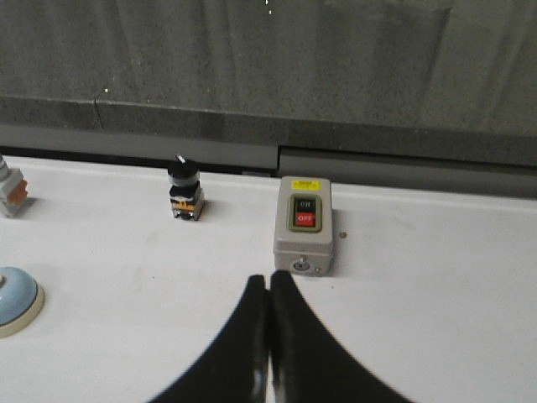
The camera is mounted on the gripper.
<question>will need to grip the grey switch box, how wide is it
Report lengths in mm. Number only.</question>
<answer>56</answer>
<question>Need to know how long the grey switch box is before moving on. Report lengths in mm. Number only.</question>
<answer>107</answer>
